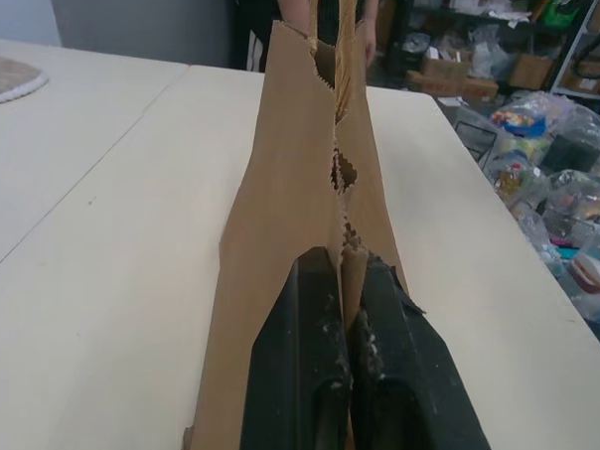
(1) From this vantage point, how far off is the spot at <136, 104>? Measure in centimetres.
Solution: Roughly 46.3 centimeters from the viewpoint.
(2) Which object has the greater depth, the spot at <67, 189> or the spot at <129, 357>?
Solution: The spot at <67, 189> lies farther out.
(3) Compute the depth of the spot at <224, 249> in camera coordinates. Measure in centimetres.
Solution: About 25.7 centimeters.
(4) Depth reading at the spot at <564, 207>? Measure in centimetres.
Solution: I'd say 121.9 centimeters.
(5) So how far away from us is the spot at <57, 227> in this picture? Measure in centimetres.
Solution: The camera is 28.1 centimeters from the spot at <57, 227>.
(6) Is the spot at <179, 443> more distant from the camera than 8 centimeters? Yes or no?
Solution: yes
